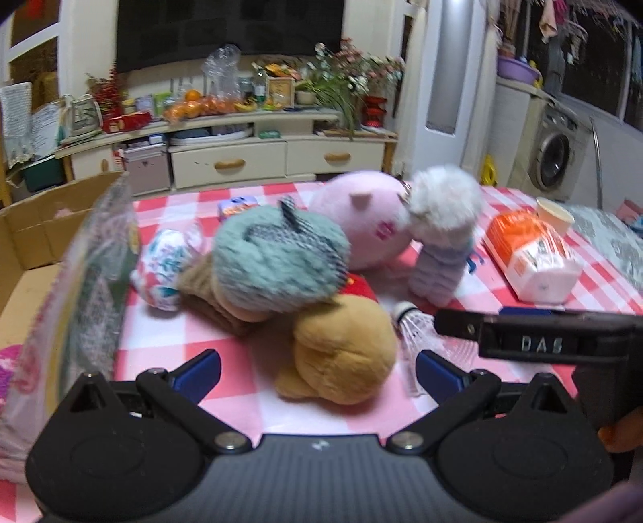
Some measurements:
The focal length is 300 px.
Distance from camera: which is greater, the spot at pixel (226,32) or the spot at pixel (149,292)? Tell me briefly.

The more distant is the spot at pixel (226,32).

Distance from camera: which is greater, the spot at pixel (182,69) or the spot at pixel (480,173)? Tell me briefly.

The more distant is the spot at pixel (480,173).

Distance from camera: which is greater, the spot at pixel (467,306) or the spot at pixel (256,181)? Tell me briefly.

The more distant is the spot at pixel (256,181).

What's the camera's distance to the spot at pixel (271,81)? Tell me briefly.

1146 mm.

